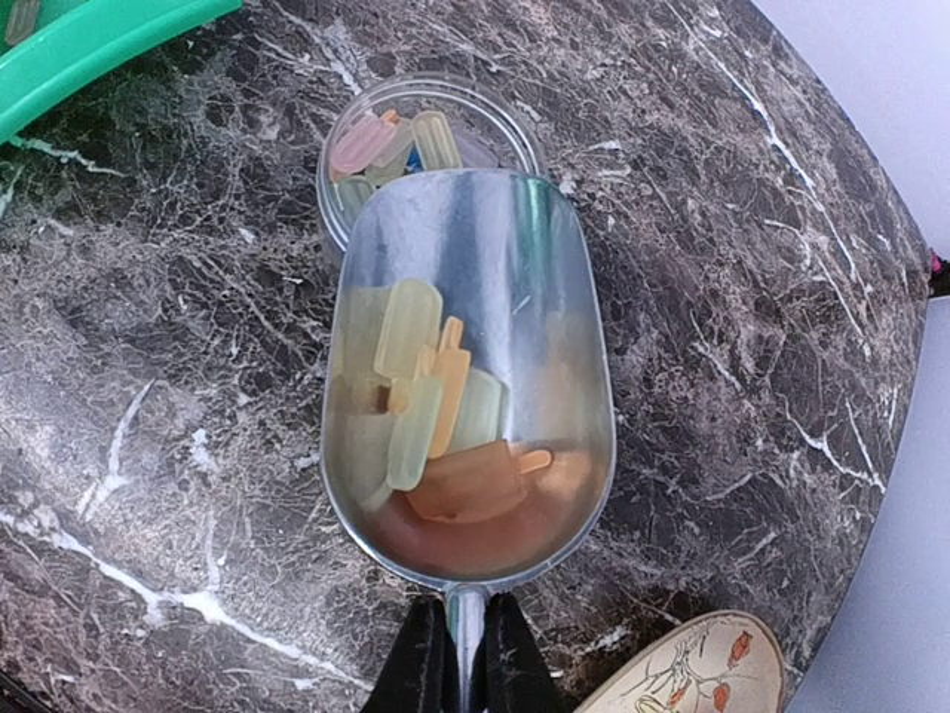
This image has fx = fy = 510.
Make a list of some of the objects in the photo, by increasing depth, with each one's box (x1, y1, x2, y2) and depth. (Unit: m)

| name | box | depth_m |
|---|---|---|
| popsicle-shaped plastic piece | [341, 414, 396, 511] | 0.101 |
| popsicle-shaped plastic piece | [407, 440, 551, 524] | 0.103 |
| popsicle-shaped plastic piece | [386, 376, 444, 492] | 0.105 |
| popsicle-shaped plastic piece | [447, 368, 505, 453] | 0.107 |
| popsicle-shaped plastic piece | [429, 316, 471, 459] | 0.111 |
| popsicle-shaped plastic piece | [374, 279, 442, 379] | 0.114 |

